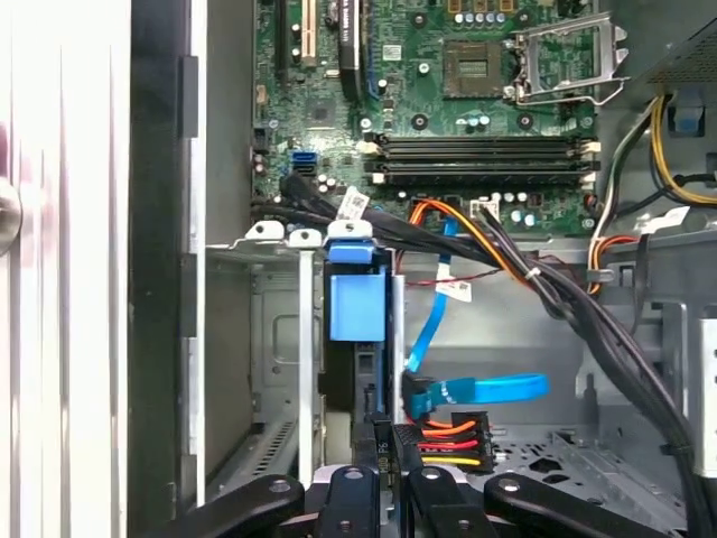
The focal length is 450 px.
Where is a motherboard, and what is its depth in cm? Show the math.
Pixel: (387, 98)
Edge pixels: (255, 117), (594, 117)
Apparent span = 594 - 255 = 339 px
Real span: about 24.2 cm
Distance = focal length * real span / apparent span = 450 * 24.2 / 339 = 32.1 cm
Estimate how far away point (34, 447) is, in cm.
34.4
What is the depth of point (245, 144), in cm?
30.1
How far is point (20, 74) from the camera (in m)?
0.346
